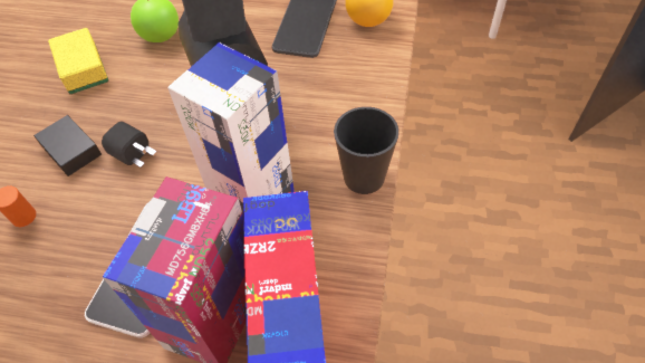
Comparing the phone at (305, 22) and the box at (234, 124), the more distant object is the phone.
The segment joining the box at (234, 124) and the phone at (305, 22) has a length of 40 cm.
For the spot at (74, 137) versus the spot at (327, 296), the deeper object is the spot at (74, 137).
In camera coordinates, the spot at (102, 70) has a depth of 77 cm.
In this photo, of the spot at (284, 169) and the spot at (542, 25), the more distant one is the spot at (542, 25).
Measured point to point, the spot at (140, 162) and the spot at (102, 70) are 17 cm apart.
